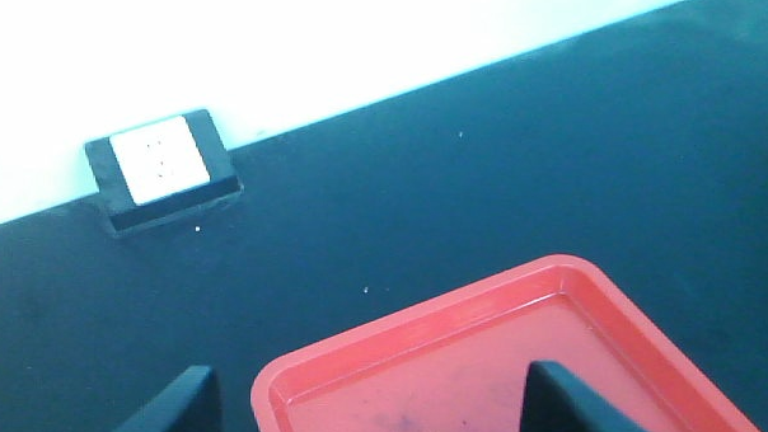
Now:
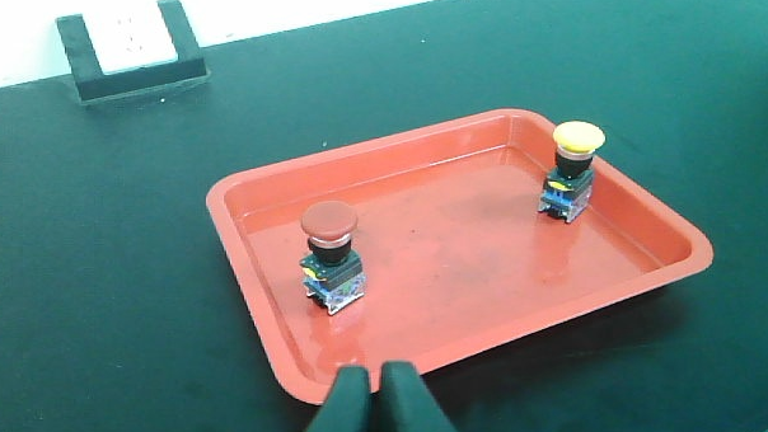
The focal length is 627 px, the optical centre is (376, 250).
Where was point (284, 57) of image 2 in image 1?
[317, 162]
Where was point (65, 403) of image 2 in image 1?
out of view
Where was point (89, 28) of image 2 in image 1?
[118, 154]
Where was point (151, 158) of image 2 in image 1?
[191, 313]
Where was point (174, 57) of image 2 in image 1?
[206, 179]
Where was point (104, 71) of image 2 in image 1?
[137, 202]
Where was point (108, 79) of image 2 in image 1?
[141, 209]
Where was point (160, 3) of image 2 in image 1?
[188, 117]
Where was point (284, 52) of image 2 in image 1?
[317, 155]
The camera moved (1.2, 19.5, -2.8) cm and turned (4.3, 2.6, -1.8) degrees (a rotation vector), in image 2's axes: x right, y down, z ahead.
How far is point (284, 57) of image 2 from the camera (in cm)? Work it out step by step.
Same point in image 1: (317, 162)
Lens distortion: small
Without the rotation = (317, 162) rotated by (-4.3, -2.6, 1.8) degrees = (291, 207)
Disparity in y = 207 - 57 = 150 px
Pixels from centre = 207 - 250 = -43 px
Depth = (focal length · move down - pixels from centre · move ahead) / disparity = (627 · 19.5 - (-43) · (-2.8)) / 150 = (12226.5 - 120.4) / 150 = 12106.1 / 150 = 80.7 cm
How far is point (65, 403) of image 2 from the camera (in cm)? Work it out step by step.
Same point in image 1: out of view, so can't triangulate
Estimated depth ≈ 40.4 cm
